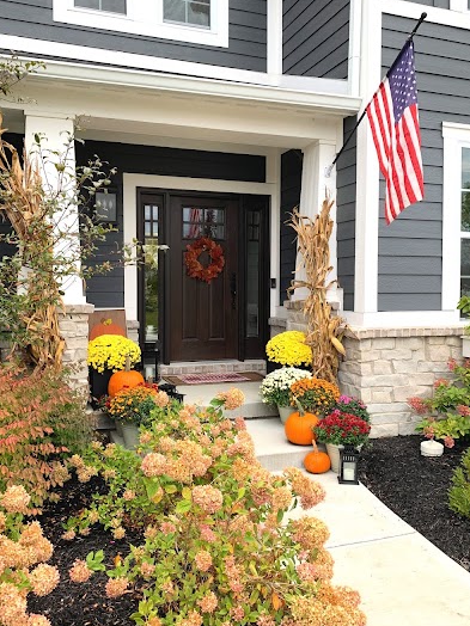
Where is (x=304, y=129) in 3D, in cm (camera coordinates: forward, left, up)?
(486, -63, 168)

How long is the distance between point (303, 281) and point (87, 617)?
3715 millimetres

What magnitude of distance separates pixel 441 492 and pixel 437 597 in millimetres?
1175

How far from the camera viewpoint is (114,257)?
575 centimetres

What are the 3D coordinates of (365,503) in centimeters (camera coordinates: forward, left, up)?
(348, -85, -124)

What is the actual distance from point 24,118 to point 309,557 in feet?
13.5

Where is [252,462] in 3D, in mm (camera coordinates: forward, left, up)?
(2222, -75, -624)

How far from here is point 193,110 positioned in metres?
4.57

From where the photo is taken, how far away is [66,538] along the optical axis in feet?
8.48

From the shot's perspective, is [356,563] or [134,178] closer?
[356,563]

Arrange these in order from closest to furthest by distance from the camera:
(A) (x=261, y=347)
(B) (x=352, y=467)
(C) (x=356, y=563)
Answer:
1. (C) (x=356, y=563)
2. (B) (x=352, y=467)
3. (A) (x=261, y=347)

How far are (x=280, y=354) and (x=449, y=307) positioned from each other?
159cm

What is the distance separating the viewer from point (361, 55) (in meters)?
4.58

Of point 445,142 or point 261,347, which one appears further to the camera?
point 261,347

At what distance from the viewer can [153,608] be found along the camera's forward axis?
6.19 feet

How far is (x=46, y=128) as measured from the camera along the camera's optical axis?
423 cm

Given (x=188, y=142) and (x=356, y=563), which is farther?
(x=188, y=142)

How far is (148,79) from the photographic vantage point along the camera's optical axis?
163 inches

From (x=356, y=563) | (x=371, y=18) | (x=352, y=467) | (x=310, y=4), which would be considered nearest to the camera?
(x=356, y=563)

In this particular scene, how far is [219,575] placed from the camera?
1860 mm

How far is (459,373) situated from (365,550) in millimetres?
2186

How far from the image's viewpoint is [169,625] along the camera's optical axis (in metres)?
1.78

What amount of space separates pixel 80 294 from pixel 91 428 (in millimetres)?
1256
